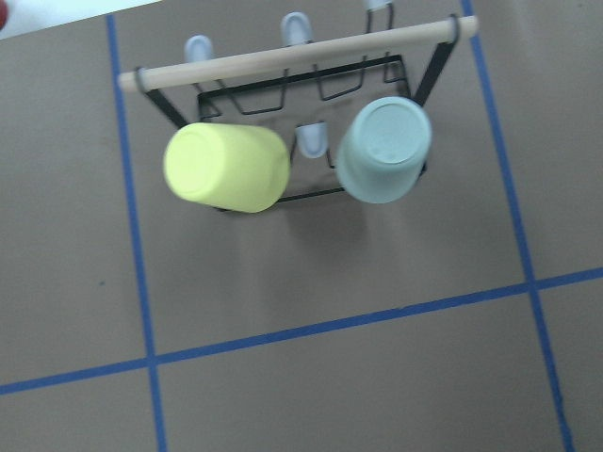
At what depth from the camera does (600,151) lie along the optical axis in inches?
17.95

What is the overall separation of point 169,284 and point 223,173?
20.7 centimetres

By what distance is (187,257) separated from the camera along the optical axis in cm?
45.8

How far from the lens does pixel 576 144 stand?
458mm

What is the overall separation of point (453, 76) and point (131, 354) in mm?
448

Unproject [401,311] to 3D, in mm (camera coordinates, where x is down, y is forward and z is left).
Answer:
(85, 444, -102)

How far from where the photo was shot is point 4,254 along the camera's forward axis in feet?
1.526

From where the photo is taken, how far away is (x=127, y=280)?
0.457 m

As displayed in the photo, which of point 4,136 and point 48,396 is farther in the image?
point 4,136

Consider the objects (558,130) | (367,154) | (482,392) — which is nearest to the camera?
(367,154)

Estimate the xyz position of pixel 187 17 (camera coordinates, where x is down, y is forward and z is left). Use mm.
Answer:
(-237, 490, 127)

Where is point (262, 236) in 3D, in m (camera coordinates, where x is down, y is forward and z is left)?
(0.009, 0.458, 0.041)

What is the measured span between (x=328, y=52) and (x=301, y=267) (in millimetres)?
225

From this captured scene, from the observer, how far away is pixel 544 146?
459 millimetres

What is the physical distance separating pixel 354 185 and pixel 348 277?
15.9cm

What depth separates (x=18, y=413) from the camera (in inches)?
17.50

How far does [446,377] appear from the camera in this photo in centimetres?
43.5

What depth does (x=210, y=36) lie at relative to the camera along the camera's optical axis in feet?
1.595

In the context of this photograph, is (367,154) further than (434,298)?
No

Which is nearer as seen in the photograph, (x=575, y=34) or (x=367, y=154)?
(x=367, y=154)

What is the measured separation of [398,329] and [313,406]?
11.5cm

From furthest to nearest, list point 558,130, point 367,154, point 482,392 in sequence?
point 558,130 → point 482,392 → point 367,154

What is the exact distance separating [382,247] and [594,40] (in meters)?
0.324
